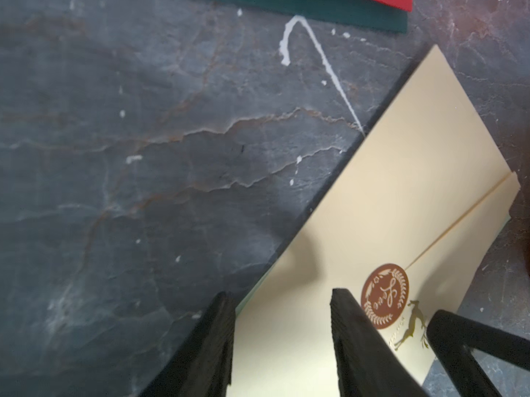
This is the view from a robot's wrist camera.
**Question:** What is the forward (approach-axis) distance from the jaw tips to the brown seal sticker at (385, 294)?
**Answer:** about 0.023 m

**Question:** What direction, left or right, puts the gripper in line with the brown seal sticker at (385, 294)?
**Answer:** right

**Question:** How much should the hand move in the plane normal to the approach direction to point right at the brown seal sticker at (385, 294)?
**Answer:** right: 0.053 m; down: 0.023 m

